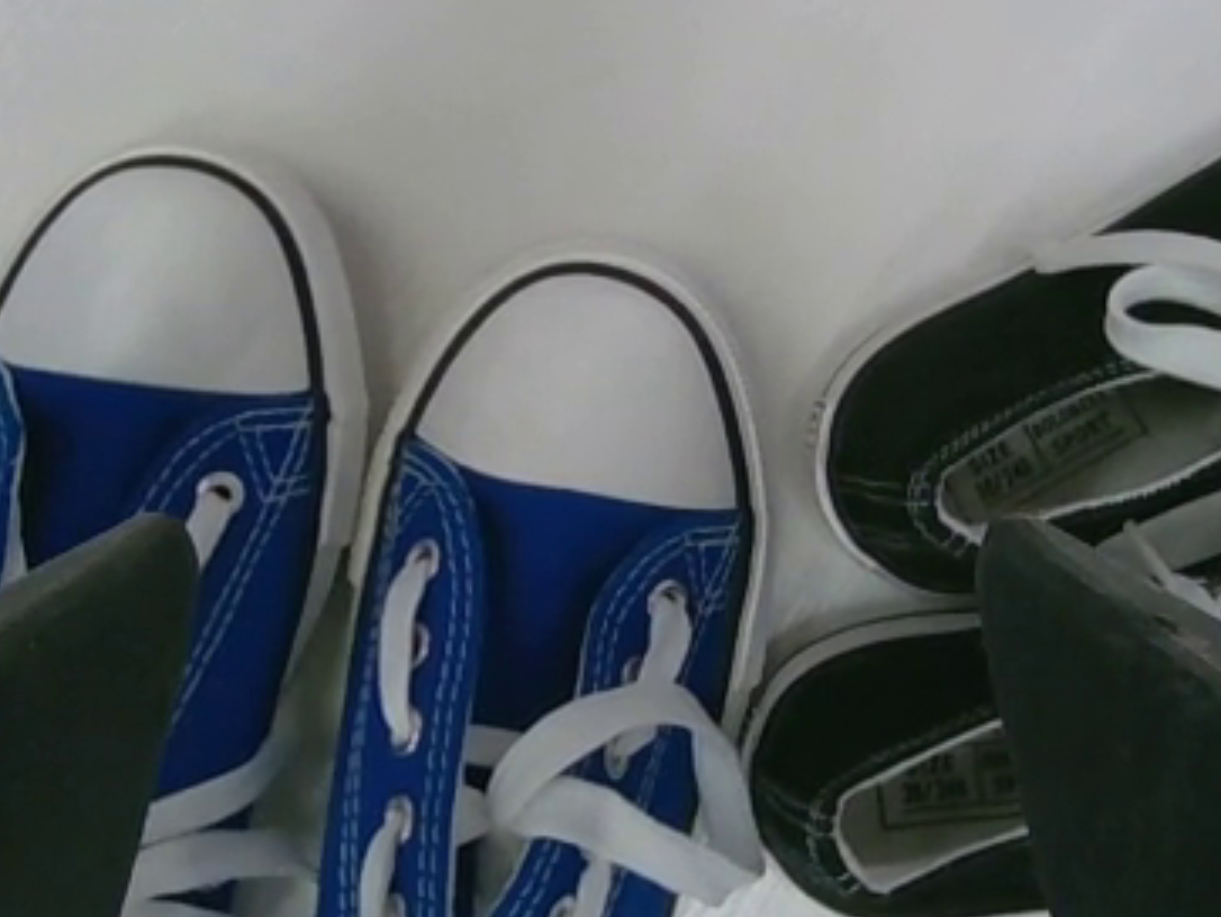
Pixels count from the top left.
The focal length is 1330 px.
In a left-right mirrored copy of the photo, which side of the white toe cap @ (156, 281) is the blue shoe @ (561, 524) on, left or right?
Left

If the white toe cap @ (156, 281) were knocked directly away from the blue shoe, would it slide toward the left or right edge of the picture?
Left

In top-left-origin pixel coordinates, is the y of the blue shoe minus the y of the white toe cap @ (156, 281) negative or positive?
Positive

